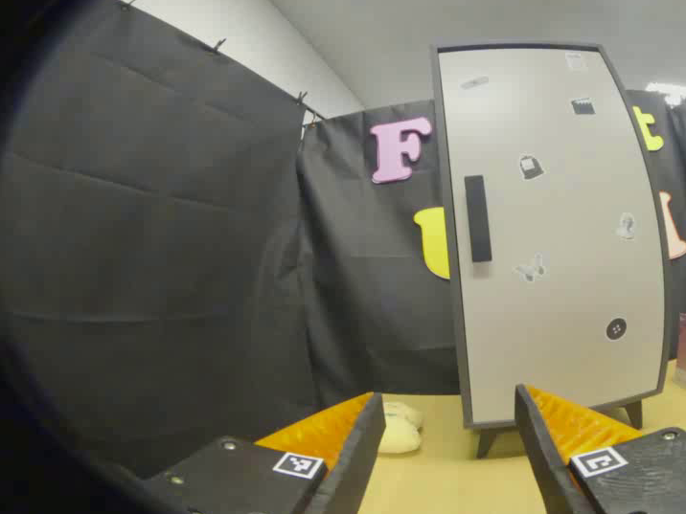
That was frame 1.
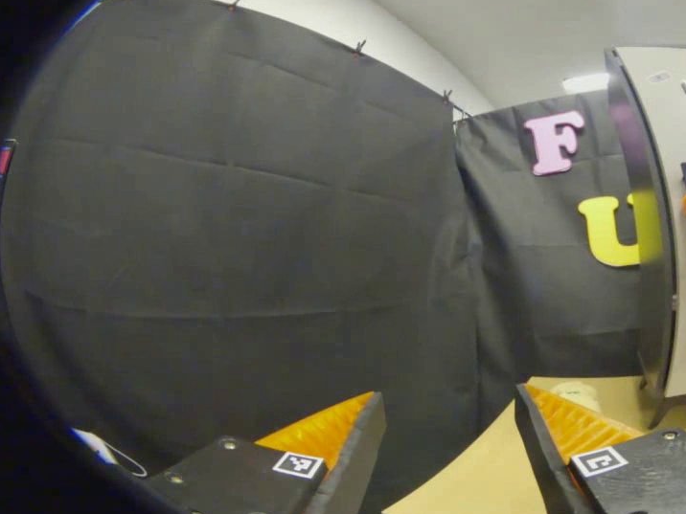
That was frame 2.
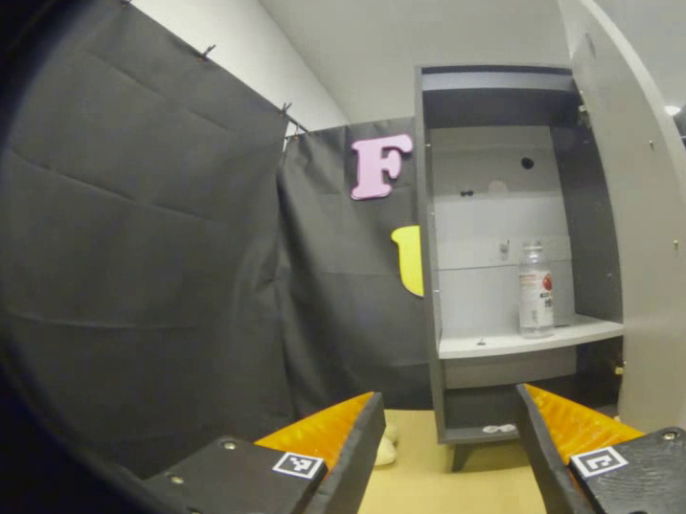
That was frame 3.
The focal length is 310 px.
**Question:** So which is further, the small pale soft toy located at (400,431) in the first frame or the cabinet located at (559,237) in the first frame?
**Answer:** the small pale soft toy

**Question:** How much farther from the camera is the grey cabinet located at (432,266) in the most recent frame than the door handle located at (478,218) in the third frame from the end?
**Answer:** 3.1 inches

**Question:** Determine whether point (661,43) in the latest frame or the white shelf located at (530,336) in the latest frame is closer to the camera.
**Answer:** the white shelf located at (530,336) in the latest frame

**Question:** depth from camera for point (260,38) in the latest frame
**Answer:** about 65.1 inches

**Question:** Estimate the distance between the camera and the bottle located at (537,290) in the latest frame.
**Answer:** about 18.0 inches

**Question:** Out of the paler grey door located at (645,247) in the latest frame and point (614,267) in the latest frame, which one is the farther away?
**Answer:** point (614,267) in the latest frame

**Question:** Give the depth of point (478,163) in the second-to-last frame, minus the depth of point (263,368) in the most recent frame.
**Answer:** 7.0 inches

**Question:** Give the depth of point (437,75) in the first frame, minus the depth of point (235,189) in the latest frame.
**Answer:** -26.0 inches

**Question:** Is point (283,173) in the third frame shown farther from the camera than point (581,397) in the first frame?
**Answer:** yes

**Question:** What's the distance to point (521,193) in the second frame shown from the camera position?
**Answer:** about 43.8 inches

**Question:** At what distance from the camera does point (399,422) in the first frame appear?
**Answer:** about 22.9 inches

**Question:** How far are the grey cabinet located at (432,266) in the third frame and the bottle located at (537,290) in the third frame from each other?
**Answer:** about 7.8 inches

